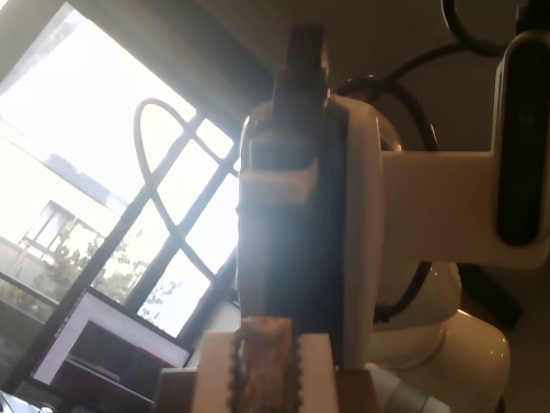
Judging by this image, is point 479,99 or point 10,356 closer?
point 479,99

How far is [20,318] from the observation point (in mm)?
2994

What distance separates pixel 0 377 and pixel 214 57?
65.57 inches

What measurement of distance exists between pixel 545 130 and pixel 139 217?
122.35 inches

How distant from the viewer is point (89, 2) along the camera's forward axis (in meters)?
2.747

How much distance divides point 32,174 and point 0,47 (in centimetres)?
57.5

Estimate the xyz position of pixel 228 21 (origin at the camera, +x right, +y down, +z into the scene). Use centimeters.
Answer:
(-17.2, -68.3, 246.2)

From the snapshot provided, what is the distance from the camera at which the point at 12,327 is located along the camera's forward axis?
298.1cm

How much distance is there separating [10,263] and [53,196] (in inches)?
13.54

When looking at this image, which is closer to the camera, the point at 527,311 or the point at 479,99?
the point at 479,99

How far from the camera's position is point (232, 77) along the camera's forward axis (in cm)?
272.6

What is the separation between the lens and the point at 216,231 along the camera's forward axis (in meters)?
3.286

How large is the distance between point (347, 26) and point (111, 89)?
1.317 meters

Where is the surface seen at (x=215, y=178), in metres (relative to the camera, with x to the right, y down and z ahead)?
(-0.291, -0.139, 3.250)

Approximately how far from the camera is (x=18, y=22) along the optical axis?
269.4cm

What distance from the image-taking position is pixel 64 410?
2.209m

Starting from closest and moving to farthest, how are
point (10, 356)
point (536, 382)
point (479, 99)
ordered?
point (479, 99) → point (536, 382) → point (10, 356)

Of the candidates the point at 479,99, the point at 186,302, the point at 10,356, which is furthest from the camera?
the point at 186,302

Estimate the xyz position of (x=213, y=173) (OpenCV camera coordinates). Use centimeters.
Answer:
(-30.2, -16.1, 325.9)

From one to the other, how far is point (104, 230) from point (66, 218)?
17.8cm

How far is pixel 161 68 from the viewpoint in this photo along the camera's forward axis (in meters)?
2.836

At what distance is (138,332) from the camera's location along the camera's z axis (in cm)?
230.1

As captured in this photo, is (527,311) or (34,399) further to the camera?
(527,311)
